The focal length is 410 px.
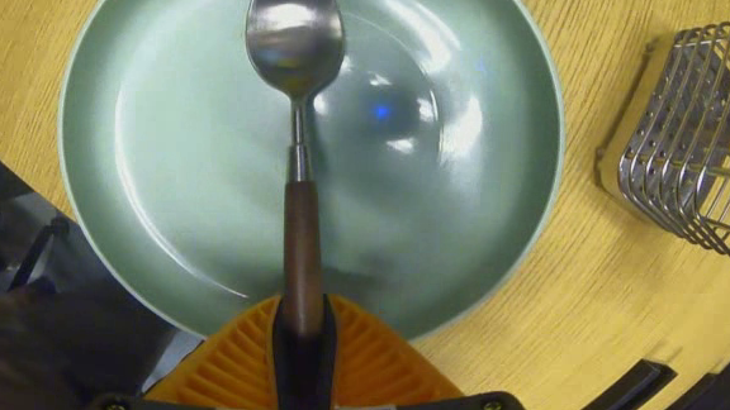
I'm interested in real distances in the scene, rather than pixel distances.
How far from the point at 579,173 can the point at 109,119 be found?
0.203 metres

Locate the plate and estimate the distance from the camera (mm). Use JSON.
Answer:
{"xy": [157, 147], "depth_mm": 146}

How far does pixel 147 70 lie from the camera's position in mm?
139

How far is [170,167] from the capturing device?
14.8 centimetres

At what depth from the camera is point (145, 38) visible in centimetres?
13.3

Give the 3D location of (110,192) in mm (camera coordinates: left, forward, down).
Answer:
(101, 142, -1)

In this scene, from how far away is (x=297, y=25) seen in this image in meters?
0.128

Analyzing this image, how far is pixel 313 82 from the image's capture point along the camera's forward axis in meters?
0.139

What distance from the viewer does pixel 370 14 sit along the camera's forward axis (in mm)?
139

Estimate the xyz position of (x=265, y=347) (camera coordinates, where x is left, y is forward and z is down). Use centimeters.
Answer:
(2.7, 11.0, 4.9)

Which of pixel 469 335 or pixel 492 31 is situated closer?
pixel 492 31

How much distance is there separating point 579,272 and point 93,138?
224mm

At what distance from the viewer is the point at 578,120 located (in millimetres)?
159

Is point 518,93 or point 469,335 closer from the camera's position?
point 518,93

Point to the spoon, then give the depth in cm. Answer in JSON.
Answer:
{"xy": [297, 98], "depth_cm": 14.0}

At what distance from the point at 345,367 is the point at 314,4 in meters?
0.136

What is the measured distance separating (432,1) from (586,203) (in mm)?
120

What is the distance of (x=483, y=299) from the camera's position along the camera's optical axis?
148mm
